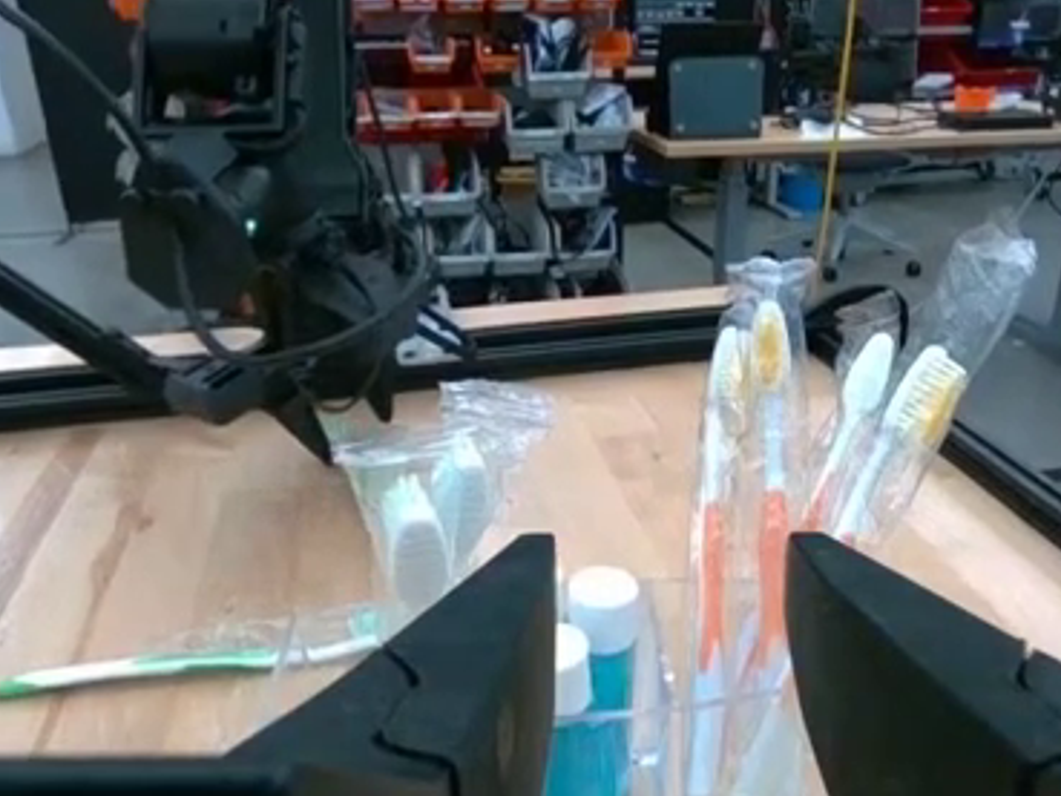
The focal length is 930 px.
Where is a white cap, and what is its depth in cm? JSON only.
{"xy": [605, 590], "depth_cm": 30.5}
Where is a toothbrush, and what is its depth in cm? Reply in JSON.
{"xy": [866, 386], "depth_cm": 32.9}
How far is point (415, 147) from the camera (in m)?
2.31
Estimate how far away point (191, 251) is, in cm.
43.0
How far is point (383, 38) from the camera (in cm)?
221.4
